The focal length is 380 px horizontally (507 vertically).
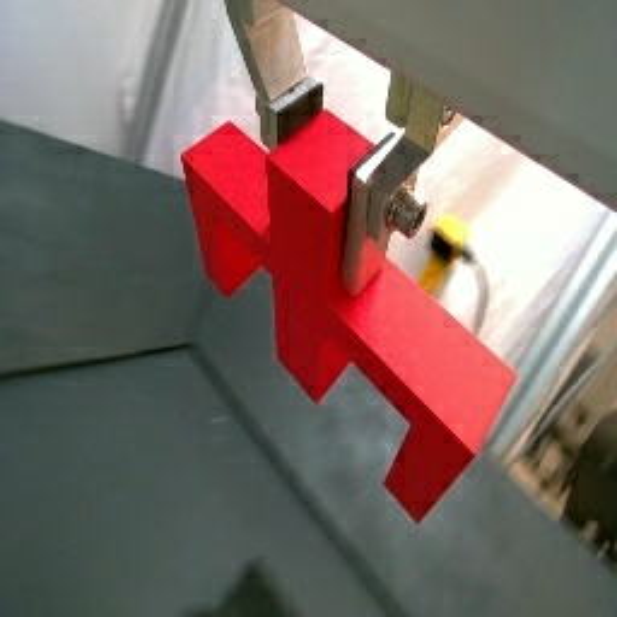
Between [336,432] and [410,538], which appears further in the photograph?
[336,432]

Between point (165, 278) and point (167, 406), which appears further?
point (165, 278)

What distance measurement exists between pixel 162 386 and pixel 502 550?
456 millimetres

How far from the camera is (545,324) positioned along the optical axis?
54.8cm

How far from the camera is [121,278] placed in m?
0.503

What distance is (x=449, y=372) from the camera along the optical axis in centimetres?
12.7

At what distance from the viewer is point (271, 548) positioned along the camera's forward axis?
16.40 inches

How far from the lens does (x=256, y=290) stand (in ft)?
2.061

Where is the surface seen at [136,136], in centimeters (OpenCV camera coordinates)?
(-34.3, -27.3, 78.1)

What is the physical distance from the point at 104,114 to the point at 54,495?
59.7 cm

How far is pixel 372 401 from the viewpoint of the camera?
21.24 inches

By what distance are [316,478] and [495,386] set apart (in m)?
0.408

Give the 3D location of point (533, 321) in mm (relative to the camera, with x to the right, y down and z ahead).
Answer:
(342, 12, 551)

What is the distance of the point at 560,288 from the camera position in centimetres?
54.4

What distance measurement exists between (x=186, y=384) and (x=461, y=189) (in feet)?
1.614

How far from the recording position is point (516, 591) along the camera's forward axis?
434 millimetres

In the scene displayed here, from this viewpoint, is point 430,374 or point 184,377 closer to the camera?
point 430,374
